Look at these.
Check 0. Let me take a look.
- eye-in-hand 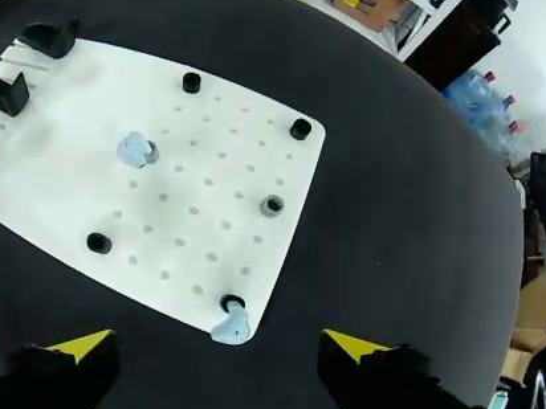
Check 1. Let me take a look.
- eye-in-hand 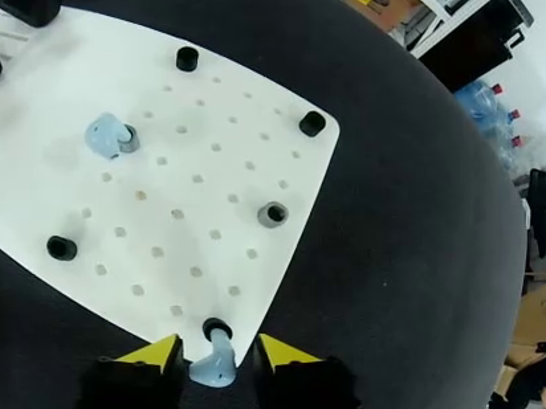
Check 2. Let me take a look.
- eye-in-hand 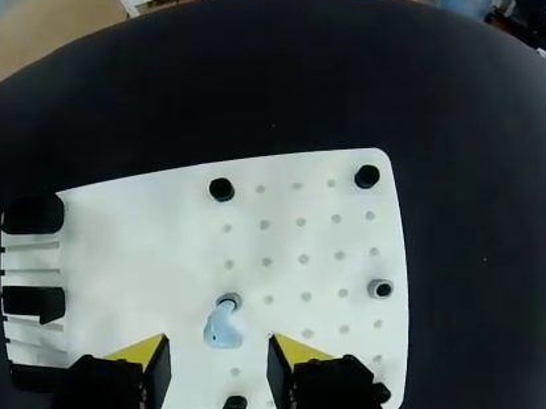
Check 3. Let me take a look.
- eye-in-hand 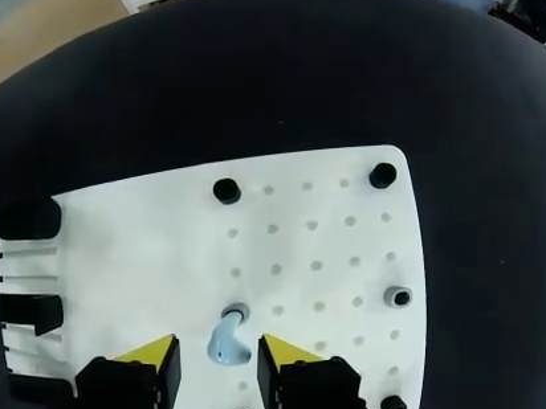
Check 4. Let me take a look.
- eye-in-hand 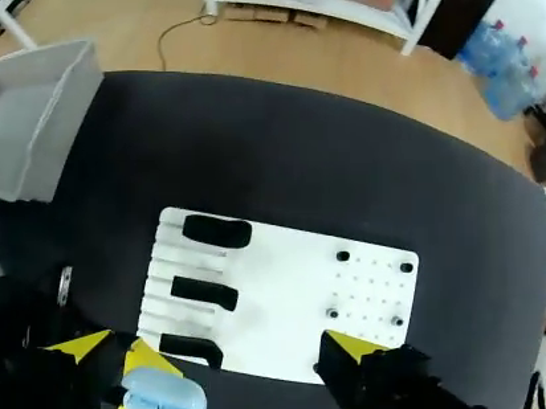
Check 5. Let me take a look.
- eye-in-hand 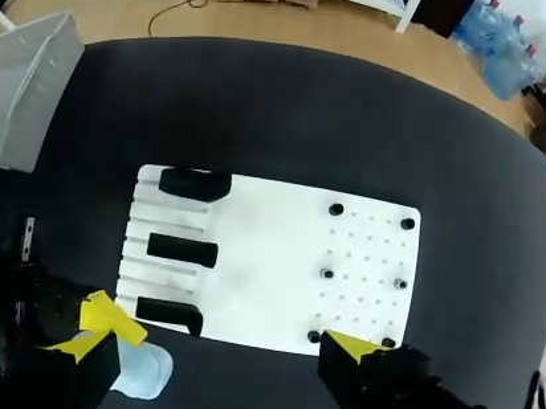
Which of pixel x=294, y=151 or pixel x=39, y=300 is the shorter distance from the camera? pixel x=39, y=300
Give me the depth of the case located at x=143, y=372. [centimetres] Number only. 10.5
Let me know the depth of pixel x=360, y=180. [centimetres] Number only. 28.2
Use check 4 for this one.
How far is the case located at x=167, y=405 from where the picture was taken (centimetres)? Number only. 11.1
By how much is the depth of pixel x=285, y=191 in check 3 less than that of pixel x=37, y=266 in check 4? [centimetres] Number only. 12.3
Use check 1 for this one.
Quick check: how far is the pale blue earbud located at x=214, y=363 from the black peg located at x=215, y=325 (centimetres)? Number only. 2.5
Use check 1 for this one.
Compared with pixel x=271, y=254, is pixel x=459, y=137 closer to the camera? no
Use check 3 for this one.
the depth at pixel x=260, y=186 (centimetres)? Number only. 14.5
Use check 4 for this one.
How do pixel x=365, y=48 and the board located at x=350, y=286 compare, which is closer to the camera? board located at x=350, y=286
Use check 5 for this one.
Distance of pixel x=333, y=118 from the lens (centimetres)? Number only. 29.5
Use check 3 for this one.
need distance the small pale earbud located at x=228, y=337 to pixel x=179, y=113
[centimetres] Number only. 13.7
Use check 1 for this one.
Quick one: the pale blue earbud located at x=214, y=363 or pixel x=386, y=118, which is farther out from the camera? pixel x=386, y=118
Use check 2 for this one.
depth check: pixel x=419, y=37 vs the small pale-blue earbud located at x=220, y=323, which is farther pixel x=419, y=37
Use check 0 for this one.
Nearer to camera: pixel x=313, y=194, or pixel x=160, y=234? pixel x=160, y=234
